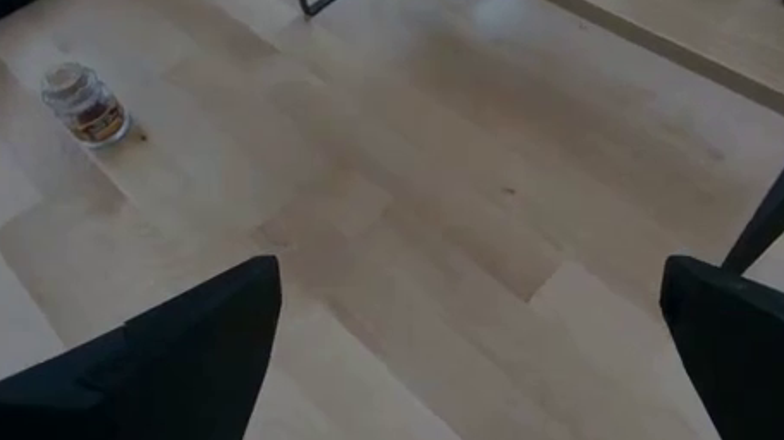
Input: the jar at 76,93 how wide
In cm, please.
Output: 4 cm.
Input: Estimate how far from the lens the jar at 76,93 is. In cm, please.
Output: 40 cm.
